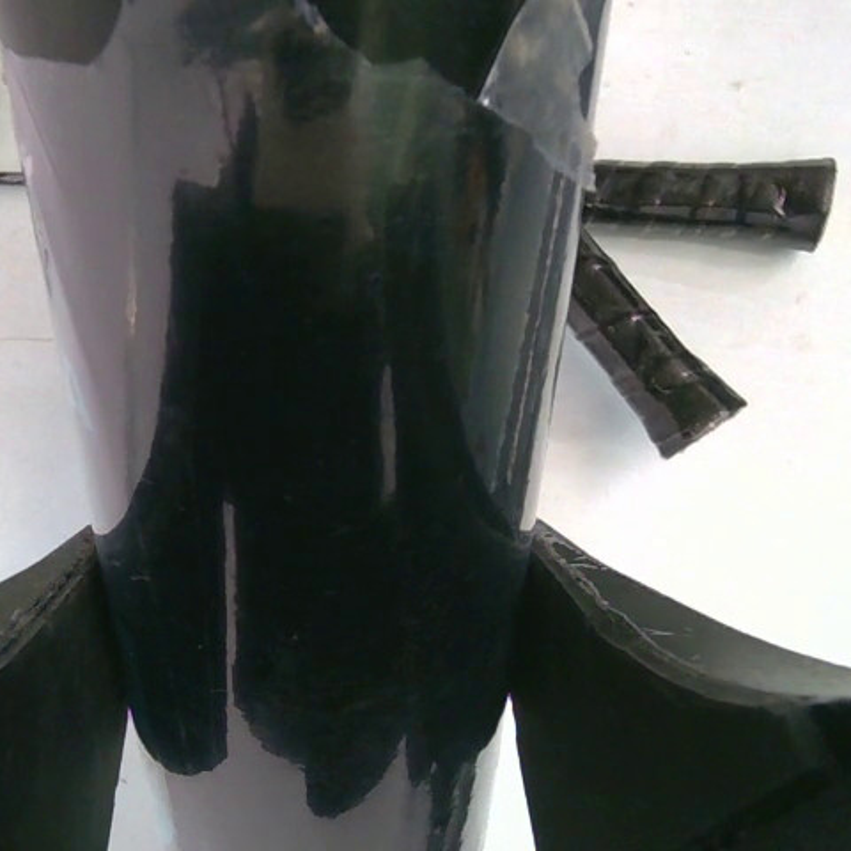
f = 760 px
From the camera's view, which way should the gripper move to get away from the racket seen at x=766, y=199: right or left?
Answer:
left
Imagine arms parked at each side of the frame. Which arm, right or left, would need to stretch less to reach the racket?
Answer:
right
